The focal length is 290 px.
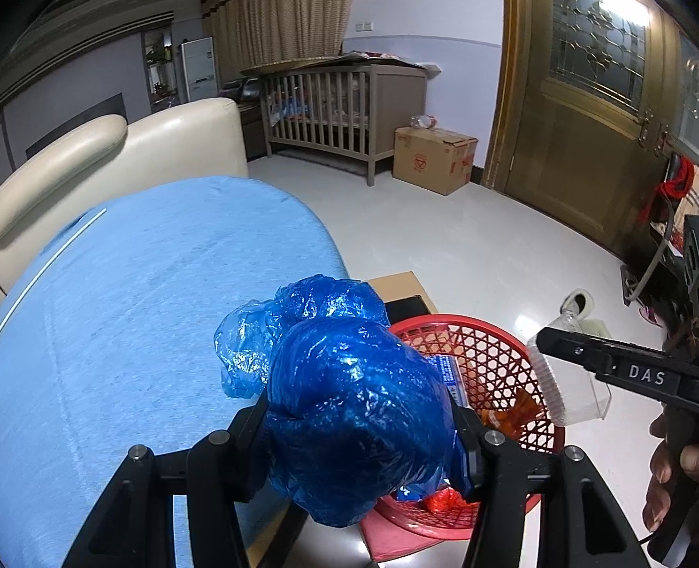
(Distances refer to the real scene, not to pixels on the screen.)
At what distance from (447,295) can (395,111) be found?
1.364m

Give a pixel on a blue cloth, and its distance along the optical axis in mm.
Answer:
[142,314], 253 mm

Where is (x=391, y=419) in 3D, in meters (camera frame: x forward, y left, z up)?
(0.071, -0.011, -0.037)

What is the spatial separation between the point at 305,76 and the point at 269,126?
72.0 centimetres

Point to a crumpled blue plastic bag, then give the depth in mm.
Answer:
[349,408], 73 mm

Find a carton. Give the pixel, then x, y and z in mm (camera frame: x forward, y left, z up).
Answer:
(433,159), at (1751, -563, 846)

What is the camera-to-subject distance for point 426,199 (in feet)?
5.866

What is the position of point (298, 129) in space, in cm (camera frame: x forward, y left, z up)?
(213.6, 42.8, 130.5)

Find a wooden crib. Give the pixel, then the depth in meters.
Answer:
(344, 108), 1.723 meters

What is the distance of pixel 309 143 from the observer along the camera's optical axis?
2136 mm

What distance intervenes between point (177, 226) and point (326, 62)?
1822 millimetres

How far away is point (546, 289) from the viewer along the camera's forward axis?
1.169 m

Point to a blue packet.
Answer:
(445, 371)

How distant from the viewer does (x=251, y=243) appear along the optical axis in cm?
33.7

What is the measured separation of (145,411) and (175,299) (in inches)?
5.12

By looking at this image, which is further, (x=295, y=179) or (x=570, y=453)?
(x=295, y=179)

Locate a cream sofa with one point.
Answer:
(96,159)

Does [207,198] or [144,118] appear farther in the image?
[144,118]

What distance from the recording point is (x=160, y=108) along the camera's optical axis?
3.093 meters

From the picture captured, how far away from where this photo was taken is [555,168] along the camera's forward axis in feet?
5.002

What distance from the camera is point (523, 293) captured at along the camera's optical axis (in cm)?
115.4

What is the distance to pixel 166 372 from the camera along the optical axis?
0.204 metres

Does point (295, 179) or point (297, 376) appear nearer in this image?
point (297, 376)
